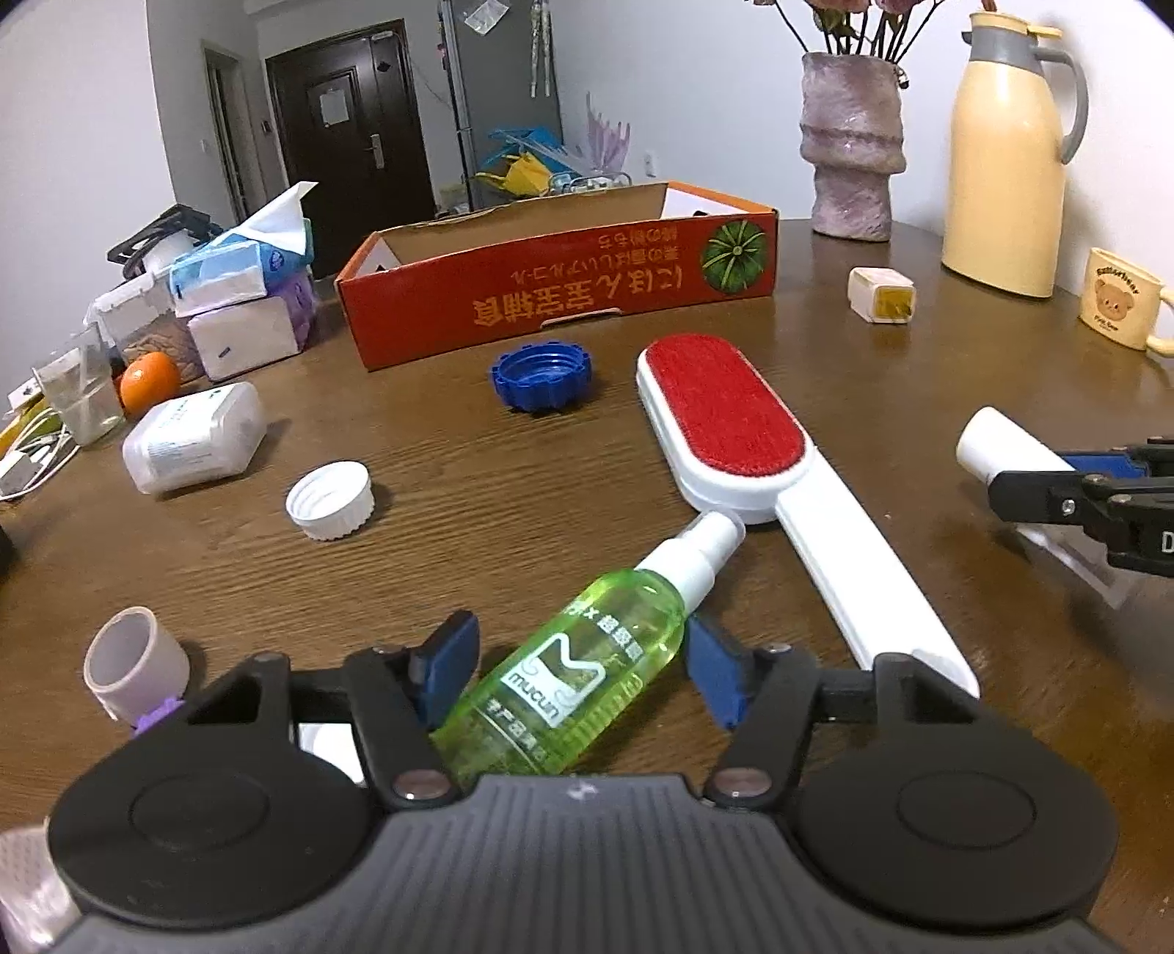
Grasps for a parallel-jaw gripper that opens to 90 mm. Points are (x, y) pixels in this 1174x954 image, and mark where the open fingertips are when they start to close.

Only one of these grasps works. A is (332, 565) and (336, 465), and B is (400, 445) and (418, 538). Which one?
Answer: A

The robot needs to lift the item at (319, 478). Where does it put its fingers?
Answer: [[278, 539], [395, 480]]

